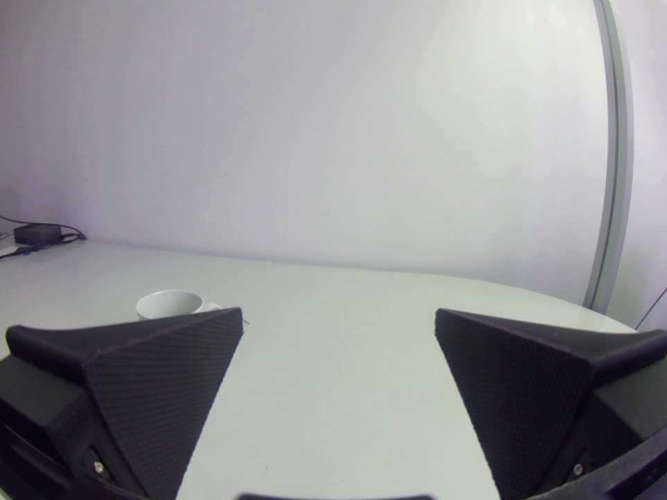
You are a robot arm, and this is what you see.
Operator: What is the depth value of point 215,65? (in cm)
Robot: 72.3 centimeters
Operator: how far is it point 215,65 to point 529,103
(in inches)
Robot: 33.5 inches
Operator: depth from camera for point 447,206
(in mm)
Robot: 751 millimeters
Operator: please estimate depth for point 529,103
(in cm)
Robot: 65.2 centimeters
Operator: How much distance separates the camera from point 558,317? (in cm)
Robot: 50.7 centimeters
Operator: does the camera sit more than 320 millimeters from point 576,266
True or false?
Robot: true
